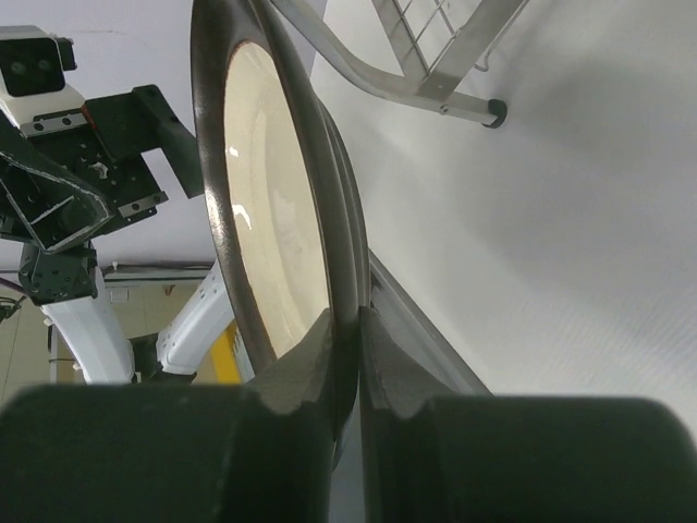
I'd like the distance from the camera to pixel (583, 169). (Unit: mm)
Roughly 292 mm.
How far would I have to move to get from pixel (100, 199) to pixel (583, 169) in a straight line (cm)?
Roughly 31.9 cm in a straight line.
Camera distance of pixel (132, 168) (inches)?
Roughly 14.1 in.
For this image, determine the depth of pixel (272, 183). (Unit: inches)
It's about 9.3 in away.
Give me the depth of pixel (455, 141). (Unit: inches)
It's 15.8 in away.
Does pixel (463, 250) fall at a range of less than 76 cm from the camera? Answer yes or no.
Yes
